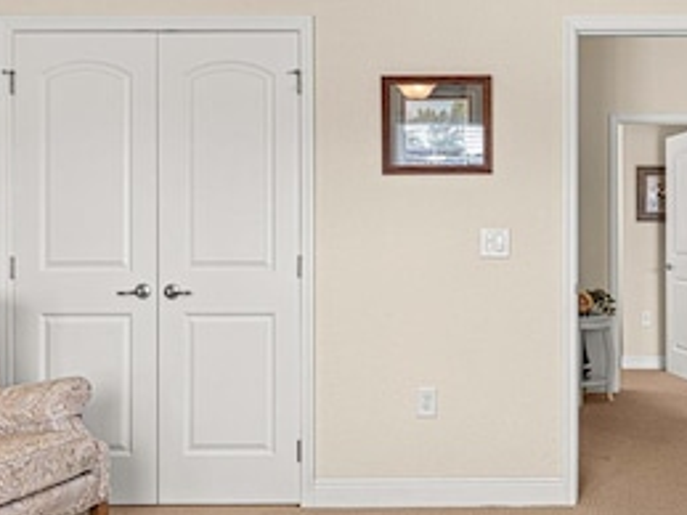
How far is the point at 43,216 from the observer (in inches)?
165

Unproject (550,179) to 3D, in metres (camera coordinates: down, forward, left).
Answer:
(-0.34, 3.72, -0.91)

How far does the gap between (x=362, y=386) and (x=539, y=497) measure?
0.92 meters

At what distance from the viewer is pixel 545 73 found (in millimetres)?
3717

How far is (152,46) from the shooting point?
4061 mm

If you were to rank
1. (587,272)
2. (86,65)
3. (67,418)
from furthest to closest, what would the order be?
(587,272) → (86,65) → (67,418)

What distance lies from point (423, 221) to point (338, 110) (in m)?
0.61

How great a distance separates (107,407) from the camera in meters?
4.16

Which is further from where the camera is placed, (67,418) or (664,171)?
(664,171)

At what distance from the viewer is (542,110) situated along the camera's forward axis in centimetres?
372

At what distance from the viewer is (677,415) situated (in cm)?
533

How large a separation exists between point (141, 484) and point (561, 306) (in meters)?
2.00

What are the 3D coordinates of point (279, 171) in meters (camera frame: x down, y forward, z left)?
(-0.38, 3.96, 0.25)

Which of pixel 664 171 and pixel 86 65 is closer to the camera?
pixel 86 65

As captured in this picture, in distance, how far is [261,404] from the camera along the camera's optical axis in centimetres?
401

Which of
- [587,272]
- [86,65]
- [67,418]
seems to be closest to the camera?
[67,418]

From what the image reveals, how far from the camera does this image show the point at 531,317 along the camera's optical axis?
3.76 meters

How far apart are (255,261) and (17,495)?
53.9 inches

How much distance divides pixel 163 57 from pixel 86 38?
35 centimetres

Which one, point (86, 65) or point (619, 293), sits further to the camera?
point (619, 293)

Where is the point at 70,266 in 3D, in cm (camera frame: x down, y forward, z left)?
(4, 417, 115)

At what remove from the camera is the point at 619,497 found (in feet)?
12.3

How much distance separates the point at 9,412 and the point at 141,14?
1.77 meters
